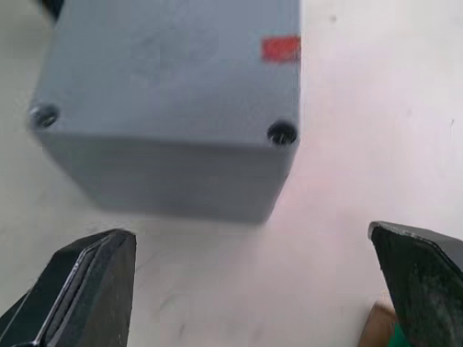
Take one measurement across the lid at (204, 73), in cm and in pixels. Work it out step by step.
True size ~ 7.0 cm
Opposite edges: (41, 73), (299, 73)
Size in the image = 299 - 41 = 258 px
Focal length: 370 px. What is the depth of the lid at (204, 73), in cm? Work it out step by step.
Depth = focal length * true size / size in the image = 370 * 7.0 / 258 = 10.0 cm
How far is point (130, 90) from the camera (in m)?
0.10
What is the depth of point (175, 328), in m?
0.13
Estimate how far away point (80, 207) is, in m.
0.14
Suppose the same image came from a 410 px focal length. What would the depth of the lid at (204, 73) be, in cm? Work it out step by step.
Depth = focal length * true size / size in the image = 410 * 7.0 / 258 = 11.1 cm
